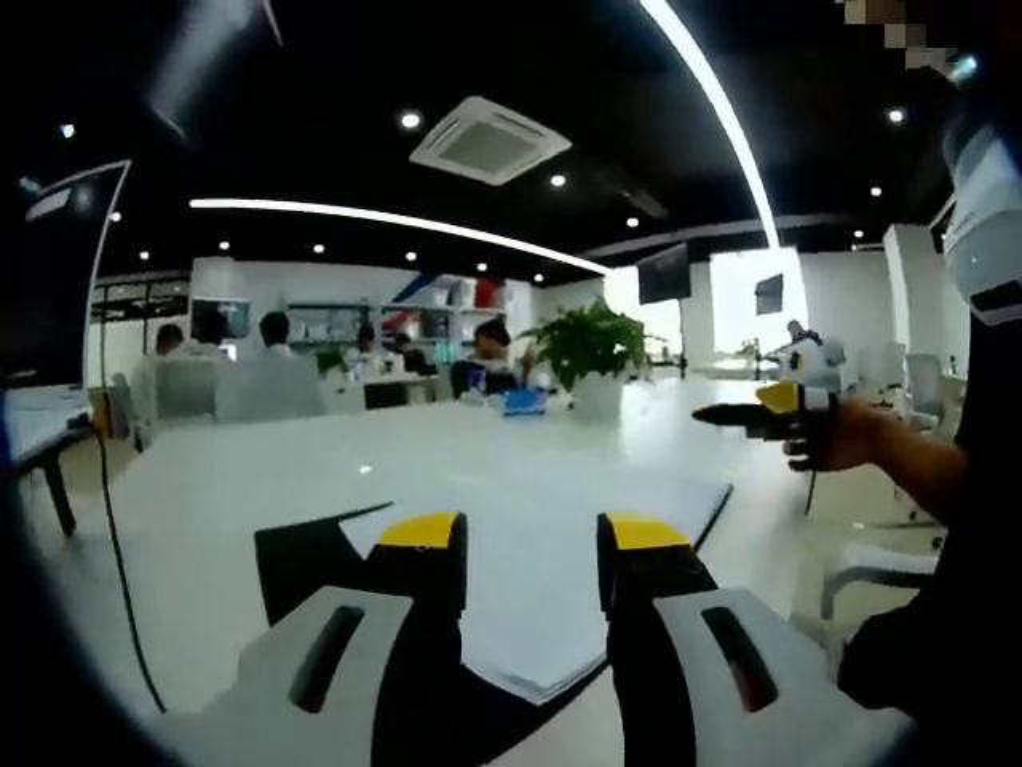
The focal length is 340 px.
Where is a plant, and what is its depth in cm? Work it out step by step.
Location: (594, 339)
Opposite edges: (544, 360), (641, 323)
Apparent span = √((641 − 544)² + (360 − 323)²) = 104 px
Physical span ≈ 27.3 cm
Depth = focal length × physical span ÷ apparent span = 340 × 27.3 ÷ 104 = 89.2 cm
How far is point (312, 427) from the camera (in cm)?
82.2
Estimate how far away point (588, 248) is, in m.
5.74
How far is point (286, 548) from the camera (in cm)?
23.6
